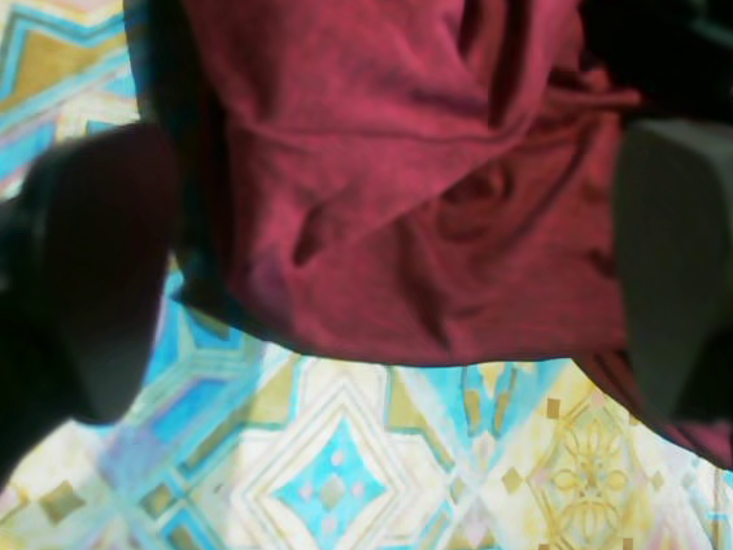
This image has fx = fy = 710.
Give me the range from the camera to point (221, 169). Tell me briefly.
Point (221, 169) lies at roughly 7.6 inches from the camera.
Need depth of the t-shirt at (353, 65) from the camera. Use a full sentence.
The camera sees the t-shirt at (353, 65) at a depth of 7.6 inches.
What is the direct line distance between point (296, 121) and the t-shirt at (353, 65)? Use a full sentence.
The real-world distance between point (296, 121) and the t-shirt at (353, 65) is approximately 0.9 inches.
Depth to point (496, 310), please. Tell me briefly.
The picture puts point (496, 310) at a depth of 9.6 inches.
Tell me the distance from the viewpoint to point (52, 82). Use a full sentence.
Seen from the camera, point (52, 82) lies at a depth of 6.8 inches.
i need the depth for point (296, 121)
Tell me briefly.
The camera's distance to point (296, 121) comes out to 7.4 inches.
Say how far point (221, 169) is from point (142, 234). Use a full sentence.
The real-world distance between point (221, 169) and point (142, 234) is approximately 3.9 inches.
